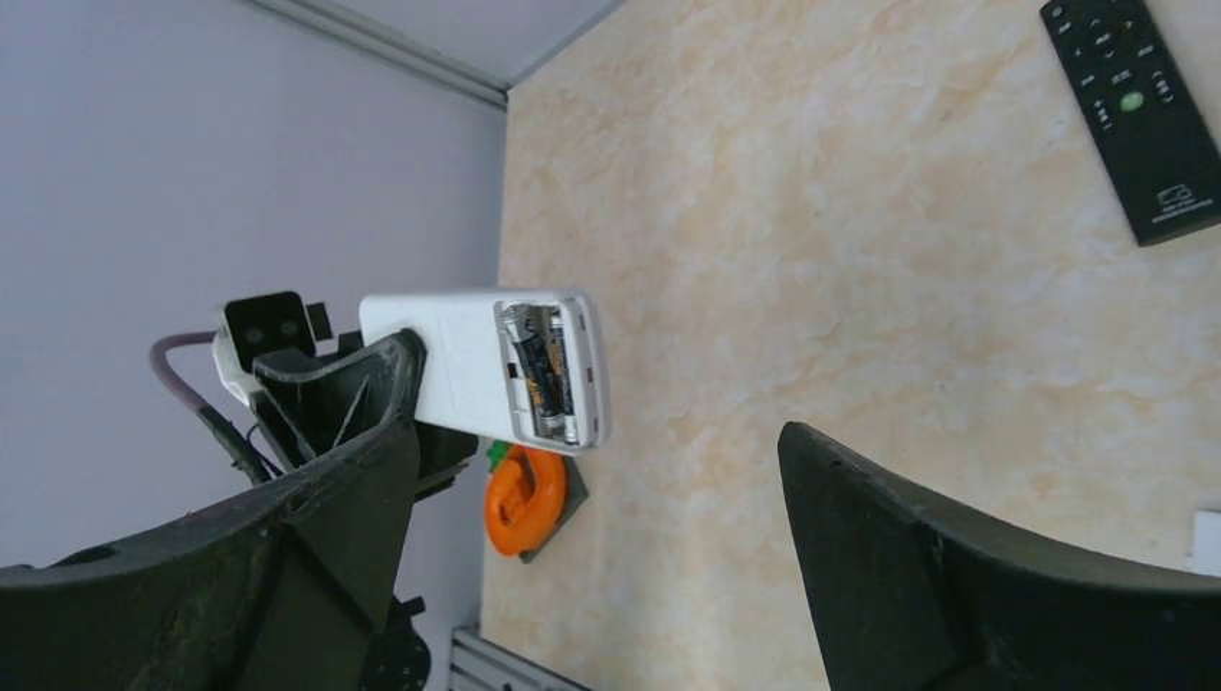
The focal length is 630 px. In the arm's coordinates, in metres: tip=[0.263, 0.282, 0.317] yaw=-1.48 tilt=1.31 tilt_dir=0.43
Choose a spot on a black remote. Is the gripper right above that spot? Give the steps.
Black remote: pixel (1138, 107)
Spot straight below the gripper: (1035, 483)
Offset right in the image ~ 0.081 m
Offset up in the image ~ 0.180 m
Image right, in the arm's axes = (cos(yaw), sin(yaw)) = (cos(-1.48), sin(-1.48)) = (0.091, -0.996)
Image up, in the arm's axes = (-sin(yaw), cos(yaw)) = (0.996, 0.091)
Move = offset right * image right + offset up * image up = 0.081 * (0.091, -0.996) + 0.180 * (0.996, 0.091) = (0.187, -0.064) m
Target = tip + move = (0.263, 0.282) + (0.187, -0.064) = (0.450, 0.218) m
Length of the move = sqrt(0.187**2 + (-0.064)**2) = 0.198 m
Lined up (within 0.02 m)? 0.198 >= 0.02, so no
